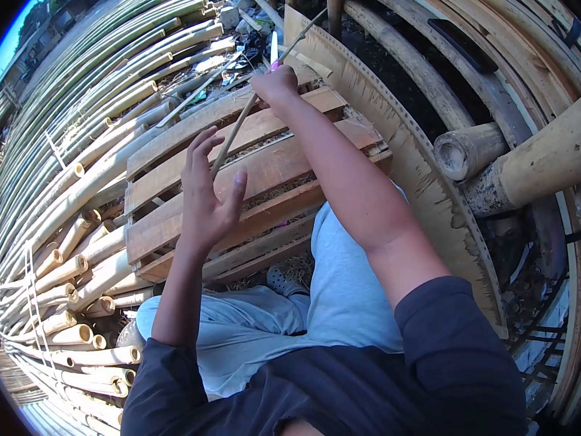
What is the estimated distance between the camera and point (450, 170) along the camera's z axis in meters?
0.283

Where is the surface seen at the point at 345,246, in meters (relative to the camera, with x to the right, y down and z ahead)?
(0.085, 0.045, 0.339)

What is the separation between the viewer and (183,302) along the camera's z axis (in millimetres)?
287

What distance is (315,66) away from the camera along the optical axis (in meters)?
0.450

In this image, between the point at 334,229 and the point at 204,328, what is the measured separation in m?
0.372

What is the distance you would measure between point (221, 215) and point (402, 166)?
16.04 inches

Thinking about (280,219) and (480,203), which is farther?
(280,219)

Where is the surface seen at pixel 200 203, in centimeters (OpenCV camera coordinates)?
(-11.3, -1.8, 26.2)

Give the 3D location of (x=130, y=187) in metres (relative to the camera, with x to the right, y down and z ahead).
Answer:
(-0.416, -0.075, 0.463)

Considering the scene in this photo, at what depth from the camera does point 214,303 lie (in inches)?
19.52

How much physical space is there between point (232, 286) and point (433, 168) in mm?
695

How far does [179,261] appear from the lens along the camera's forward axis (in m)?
0.284

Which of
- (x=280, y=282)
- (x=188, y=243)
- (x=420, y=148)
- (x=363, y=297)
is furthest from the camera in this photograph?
(x=280, y=282)

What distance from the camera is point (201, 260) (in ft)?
0.940

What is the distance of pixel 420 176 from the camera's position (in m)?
0.409

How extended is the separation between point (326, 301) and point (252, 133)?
35.9 centimetres

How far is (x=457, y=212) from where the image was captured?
331 millimetres

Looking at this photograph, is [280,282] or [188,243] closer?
[188,243]

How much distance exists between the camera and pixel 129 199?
0.448m

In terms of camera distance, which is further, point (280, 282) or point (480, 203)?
point (280, 282)

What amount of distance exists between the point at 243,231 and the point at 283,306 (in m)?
0.262

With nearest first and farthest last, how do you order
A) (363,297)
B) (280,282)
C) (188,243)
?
(188,243) → (363,297) → (280,282)

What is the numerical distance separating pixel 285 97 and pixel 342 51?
1.107ft
